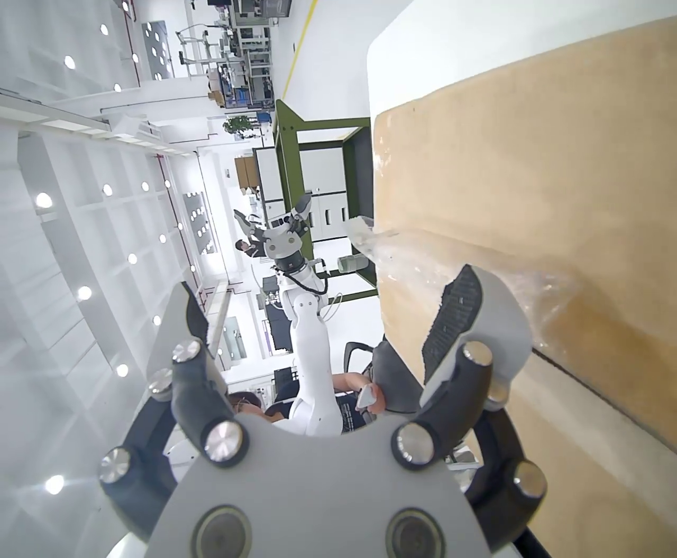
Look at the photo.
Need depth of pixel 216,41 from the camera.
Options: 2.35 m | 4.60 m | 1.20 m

4.60 m

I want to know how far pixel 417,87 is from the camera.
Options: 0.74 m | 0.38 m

0.38 m

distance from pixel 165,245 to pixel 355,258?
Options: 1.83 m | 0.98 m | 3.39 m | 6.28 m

6.28 m

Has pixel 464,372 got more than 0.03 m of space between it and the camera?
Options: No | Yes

Yes

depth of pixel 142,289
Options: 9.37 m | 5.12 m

5.12 m

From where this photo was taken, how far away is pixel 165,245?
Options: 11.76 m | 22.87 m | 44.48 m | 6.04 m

6.04 m

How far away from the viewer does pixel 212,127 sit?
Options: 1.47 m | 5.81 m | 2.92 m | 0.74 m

5.81 m

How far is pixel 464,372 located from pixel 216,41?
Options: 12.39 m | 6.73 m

6.73 m

